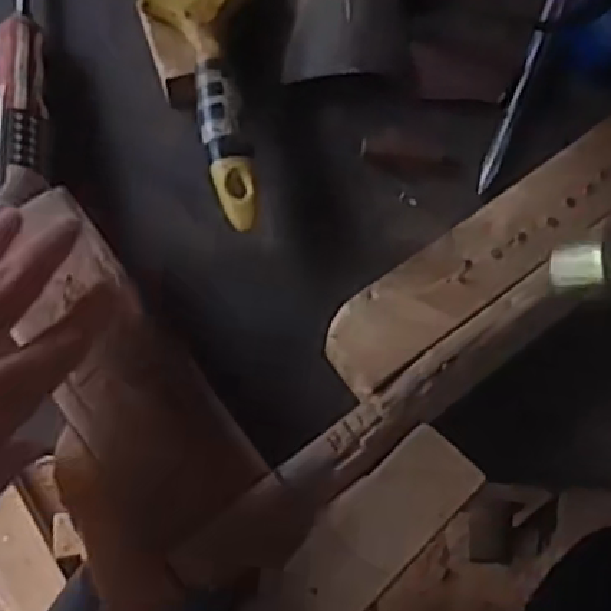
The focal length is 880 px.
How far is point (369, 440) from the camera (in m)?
0.364
